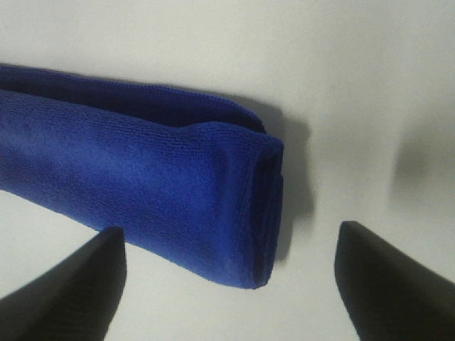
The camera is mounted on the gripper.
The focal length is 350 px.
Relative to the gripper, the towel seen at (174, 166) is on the left.
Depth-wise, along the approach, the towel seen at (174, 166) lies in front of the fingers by 5.0 cm.
